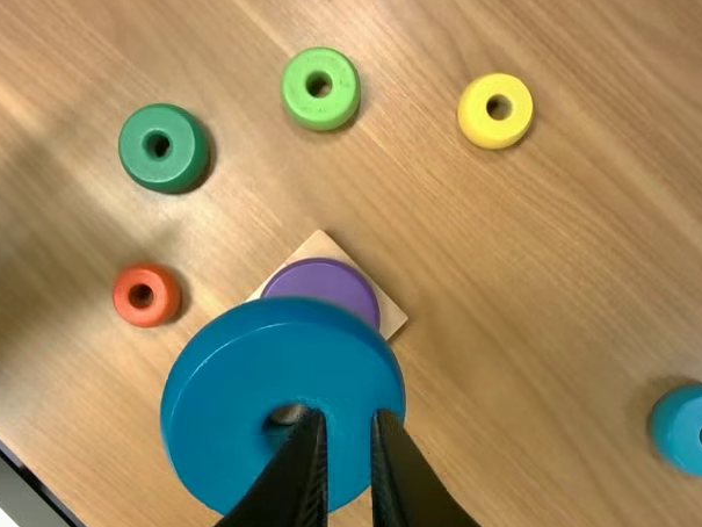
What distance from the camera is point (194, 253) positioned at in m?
0.31

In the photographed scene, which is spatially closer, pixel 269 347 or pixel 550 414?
pixel 269 347

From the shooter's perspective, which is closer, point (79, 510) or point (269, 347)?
point (269, 347)

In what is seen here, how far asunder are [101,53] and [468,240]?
11.28 inches

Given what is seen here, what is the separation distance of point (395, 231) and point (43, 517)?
1.144 ft

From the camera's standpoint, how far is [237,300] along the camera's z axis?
1.034 ft

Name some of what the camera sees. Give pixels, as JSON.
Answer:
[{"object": "dark blue ring", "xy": [226, 395]}, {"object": "purple ring", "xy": [326, 283]}]

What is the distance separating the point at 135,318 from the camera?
0.30 m

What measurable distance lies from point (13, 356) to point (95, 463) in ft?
0.32

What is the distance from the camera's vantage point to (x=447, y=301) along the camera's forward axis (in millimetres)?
316

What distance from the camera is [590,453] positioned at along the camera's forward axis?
0.32 metres

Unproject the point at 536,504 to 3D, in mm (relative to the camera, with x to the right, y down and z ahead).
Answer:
(134, 174, 320)

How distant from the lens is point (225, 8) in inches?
12.22

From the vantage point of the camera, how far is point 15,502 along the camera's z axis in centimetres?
33.5

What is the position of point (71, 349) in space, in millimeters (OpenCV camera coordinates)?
(-199, 62, 315)

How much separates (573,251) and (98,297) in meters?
0.34

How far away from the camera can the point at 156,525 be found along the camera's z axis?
318 mm
